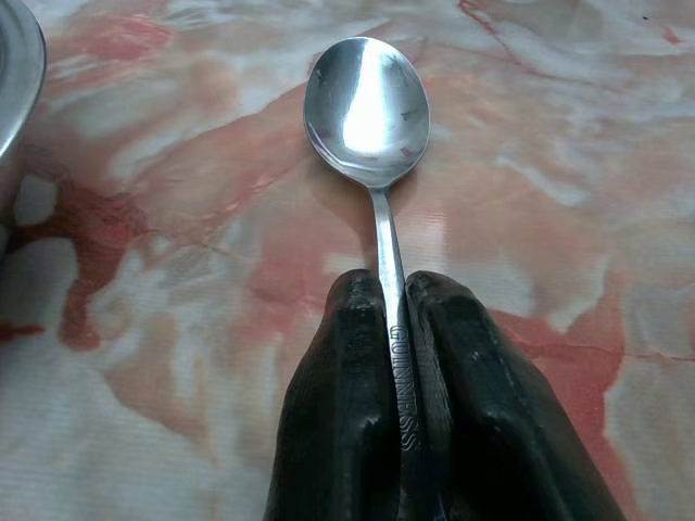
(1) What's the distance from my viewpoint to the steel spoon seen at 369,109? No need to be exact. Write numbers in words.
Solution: Six inches
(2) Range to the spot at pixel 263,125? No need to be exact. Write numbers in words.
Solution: Six inches
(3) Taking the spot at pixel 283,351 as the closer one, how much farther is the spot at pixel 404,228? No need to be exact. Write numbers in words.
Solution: One inch
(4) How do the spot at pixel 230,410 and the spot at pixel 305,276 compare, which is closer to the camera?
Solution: The spot at pixel 230,410
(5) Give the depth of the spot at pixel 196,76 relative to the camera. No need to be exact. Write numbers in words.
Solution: Seven inches
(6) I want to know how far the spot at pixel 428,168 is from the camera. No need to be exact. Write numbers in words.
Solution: Six inches
